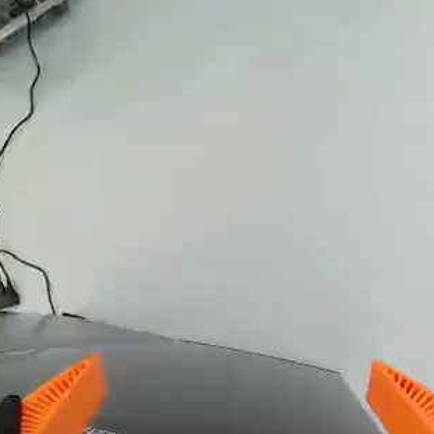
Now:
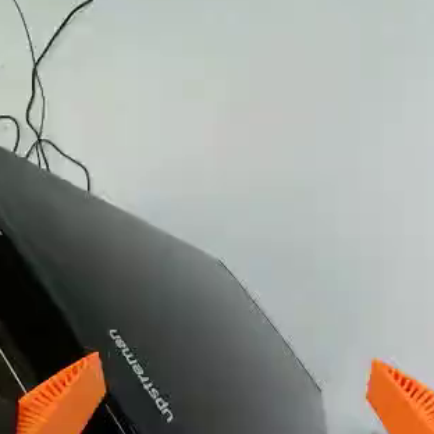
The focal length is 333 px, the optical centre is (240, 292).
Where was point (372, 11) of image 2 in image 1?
[279, 89]
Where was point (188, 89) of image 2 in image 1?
[128, 184]
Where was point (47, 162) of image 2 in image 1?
[6, 270]
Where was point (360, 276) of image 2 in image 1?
[319, 332]
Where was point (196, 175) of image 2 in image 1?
[148, 262]
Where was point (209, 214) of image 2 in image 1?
[166, 296]
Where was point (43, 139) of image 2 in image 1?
[0, 250]
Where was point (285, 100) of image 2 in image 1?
[217, 180]
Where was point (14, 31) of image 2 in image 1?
out of view
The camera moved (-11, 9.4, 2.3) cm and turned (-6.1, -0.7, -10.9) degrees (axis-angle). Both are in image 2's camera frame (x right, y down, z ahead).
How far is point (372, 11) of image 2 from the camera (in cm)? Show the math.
In image 1: (279, 89)
Lens distortion: small
With the camera's turn undone = (279, 89) rotated by (6.1, 0.7, 10.9) degrees = (330, 49)
Parallax in x = 330 - 372 = -42 px
Pixels from centre = 330 - 240 = 90 px
Depth = (focal length × move right - pixels from centre × move ahead) / parallax = (333 × (-11) - 90 × 2.3) / (-42) = (-3663 - 207) / (-42) = -3870 / (-42) = 92.1 cm
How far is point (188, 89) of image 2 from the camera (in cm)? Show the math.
In image 1: (128, 184)
Lens distortion: small
With the camera's turn undone = (128, 184) rotated by (6.1, 0.7, 10.9) degrees = (154, 124)
Parallax in y = 124 - 89 = 35 px
Pixels from centre = 124 - 292 = -168 px
Depth = (focal length × move down - pixels from centre × move ahead) / parallax = (333 × 9.4 - (-168) × 2.3) / 35 = (3130.2 - (-386.4)) / 35 = 3516.6 / 35 = 100.5 cm
